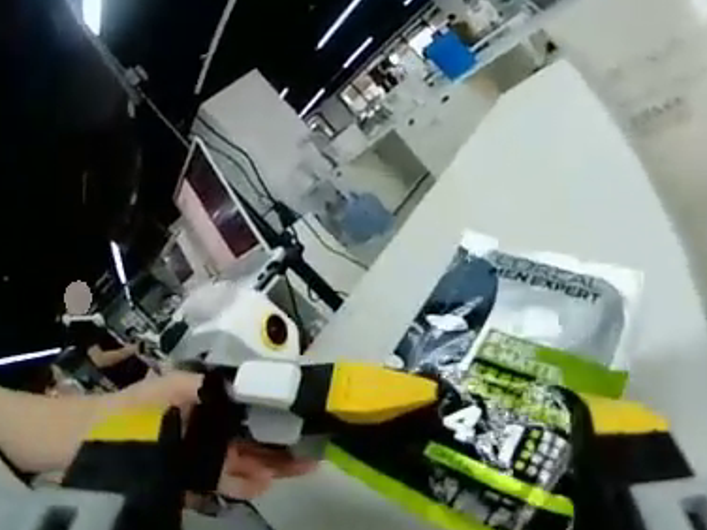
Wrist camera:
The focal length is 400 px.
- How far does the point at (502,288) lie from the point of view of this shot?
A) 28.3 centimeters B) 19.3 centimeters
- B
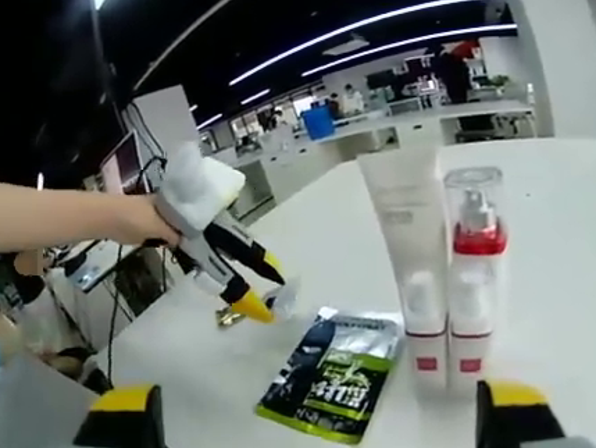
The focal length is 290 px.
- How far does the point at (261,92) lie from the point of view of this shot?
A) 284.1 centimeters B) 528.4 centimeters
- B
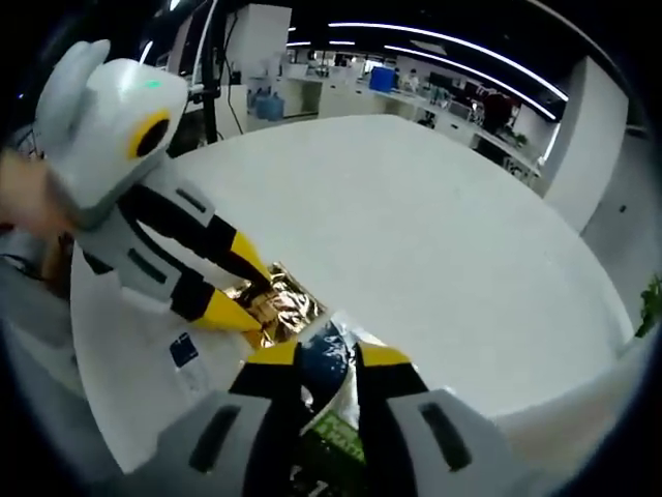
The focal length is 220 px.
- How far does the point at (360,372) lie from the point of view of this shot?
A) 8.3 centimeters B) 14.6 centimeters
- A
